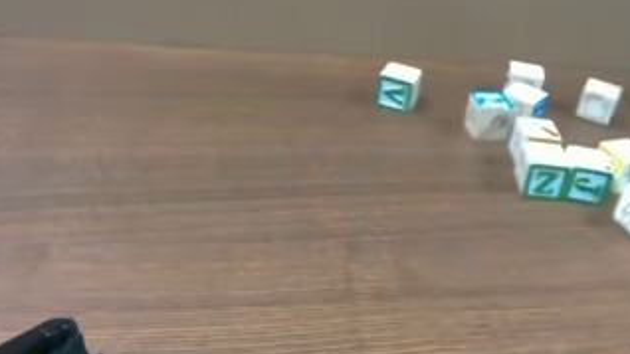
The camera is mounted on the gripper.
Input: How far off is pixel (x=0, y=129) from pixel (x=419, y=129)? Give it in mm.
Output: 301 millimeters
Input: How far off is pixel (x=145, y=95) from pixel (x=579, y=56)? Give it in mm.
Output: 434 millimeters
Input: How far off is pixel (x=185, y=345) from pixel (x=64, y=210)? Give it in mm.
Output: 131 millimeters
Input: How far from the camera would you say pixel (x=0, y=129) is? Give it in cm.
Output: 47.0 centimeters
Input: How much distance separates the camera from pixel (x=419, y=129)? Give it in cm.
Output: 51.5 centimeters
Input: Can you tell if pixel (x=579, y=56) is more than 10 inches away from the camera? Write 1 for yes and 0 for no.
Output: 1
